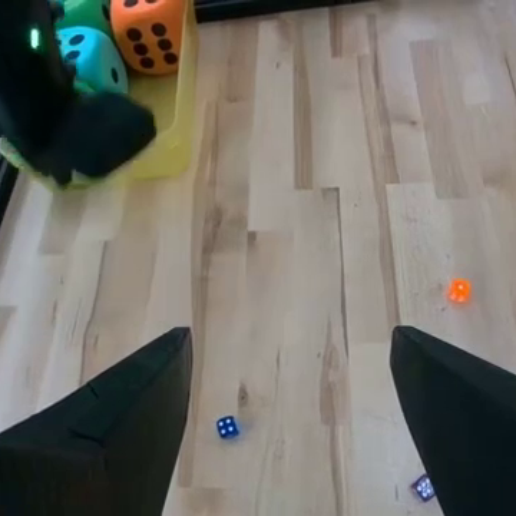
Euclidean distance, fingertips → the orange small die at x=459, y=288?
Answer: 304 mm
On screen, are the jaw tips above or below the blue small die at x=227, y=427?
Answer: above
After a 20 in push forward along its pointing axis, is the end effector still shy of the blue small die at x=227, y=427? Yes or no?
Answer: no
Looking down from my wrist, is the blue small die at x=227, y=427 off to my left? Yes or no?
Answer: yes
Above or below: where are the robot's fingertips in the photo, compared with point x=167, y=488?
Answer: above
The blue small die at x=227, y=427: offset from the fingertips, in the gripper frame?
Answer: left: 29 mm, then down: 182 mm, then forward: 190 mm
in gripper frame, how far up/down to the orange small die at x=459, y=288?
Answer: down: 91 mm
